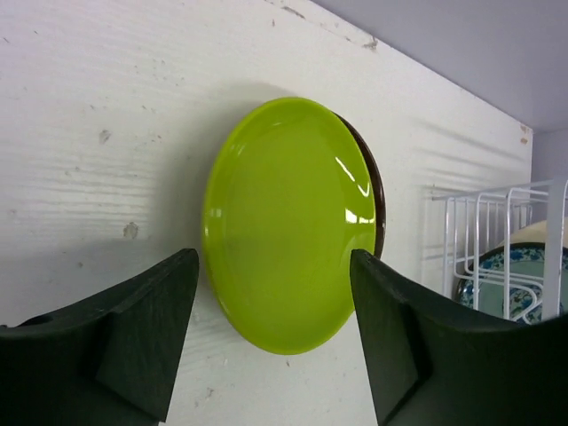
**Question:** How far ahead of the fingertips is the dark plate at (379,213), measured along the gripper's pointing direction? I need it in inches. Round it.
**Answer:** 3 inches

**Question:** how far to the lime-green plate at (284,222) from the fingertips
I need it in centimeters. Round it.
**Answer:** 7 centimeters

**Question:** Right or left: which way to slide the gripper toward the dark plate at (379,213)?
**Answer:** right

